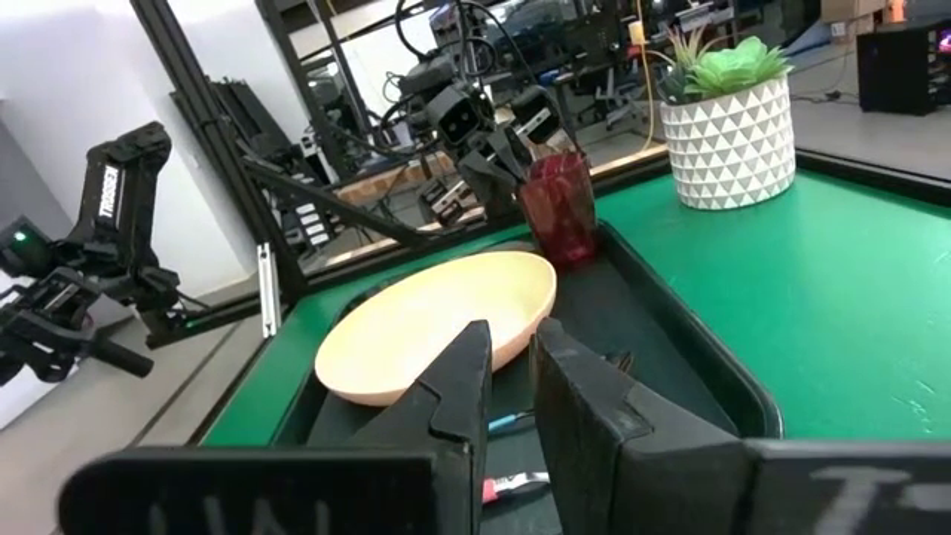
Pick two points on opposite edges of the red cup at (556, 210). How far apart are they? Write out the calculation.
True size ≈ 7.9 cm
Edge pixels: (526, 216), (593, 205)
Size in the image = √((593 − 526)² + (216 − 205)²) = 68 px
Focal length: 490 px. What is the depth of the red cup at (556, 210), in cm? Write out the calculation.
Depth = focal length × true size ÷ size in the image = 490 × 7.9 ÷ 68 = 56.9 cm
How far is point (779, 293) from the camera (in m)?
0.401
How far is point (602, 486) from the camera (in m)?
0.063
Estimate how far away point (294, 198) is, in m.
0.854
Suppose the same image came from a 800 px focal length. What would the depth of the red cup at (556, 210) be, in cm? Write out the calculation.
Depth = focal length × true size ÷ size in the image = 800 × 7.9 ÷ 68 = 92.9 cm
